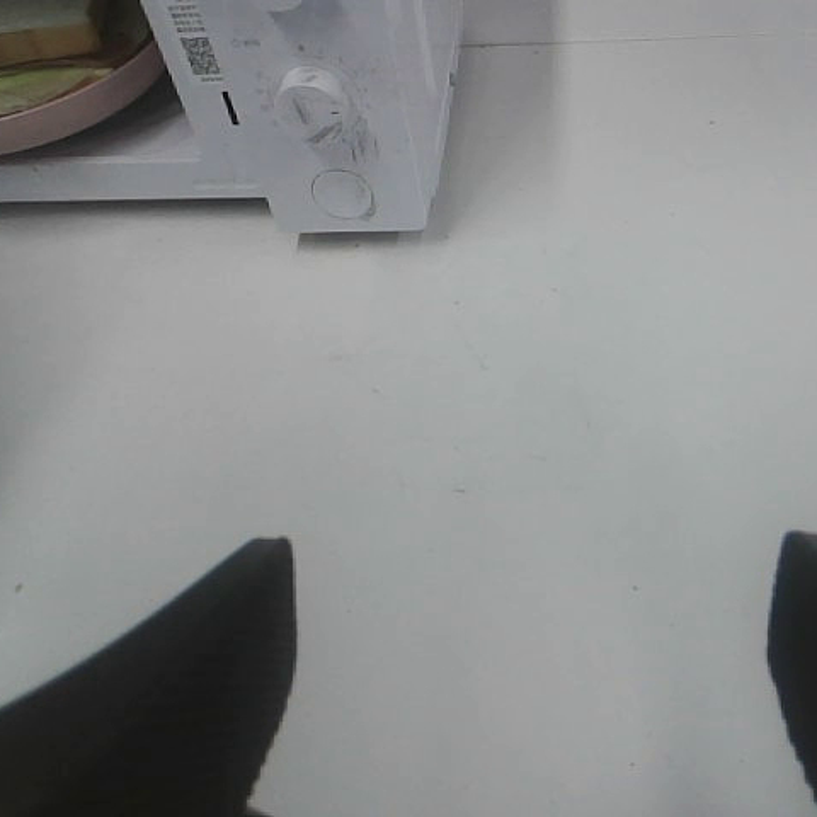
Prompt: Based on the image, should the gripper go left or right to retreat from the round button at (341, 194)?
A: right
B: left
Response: A

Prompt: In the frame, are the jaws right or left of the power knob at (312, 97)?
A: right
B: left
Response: A

